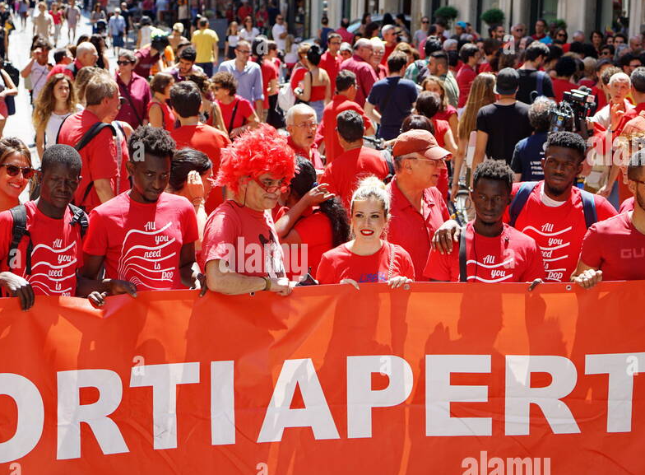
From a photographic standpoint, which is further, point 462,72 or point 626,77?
point 462,72

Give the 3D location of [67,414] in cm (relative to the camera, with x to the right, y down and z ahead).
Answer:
(-109, 76, 526)

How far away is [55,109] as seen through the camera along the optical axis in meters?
11.1

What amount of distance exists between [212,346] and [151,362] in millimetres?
279

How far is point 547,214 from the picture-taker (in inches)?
256

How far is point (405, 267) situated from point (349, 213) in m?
1.69

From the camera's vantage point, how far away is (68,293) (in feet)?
18.4

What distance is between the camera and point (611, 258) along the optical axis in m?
5.96

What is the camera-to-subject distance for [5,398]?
17.0 ft

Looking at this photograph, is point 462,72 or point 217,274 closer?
point 217,274

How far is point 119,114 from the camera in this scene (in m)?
11.1

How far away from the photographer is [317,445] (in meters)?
5.52

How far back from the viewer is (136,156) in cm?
581

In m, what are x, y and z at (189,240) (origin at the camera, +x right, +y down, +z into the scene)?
(-0.63, 0.02, 5.91)

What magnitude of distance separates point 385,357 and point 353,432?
367 mm

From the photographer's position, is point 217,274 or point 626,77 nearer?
point 217,274

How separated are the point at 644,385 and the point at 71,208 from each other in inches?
109

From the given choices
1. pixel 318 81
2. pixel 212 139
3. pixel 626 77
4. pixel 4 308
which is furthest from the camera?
pixel 318 81

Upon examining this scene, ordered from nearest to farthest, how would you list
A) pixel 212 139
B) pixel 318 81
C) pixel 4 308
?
pixel 4 308, pixel 212 139, pixel 318 81

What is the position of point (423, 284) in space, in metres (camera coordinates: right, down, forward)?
(0.45, 0.21, 5.60)

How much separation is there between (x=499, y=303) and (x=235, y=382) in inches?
49.5

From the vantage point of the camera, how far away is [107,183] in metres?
8.02

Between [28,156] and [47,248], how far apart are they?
789 millimetres
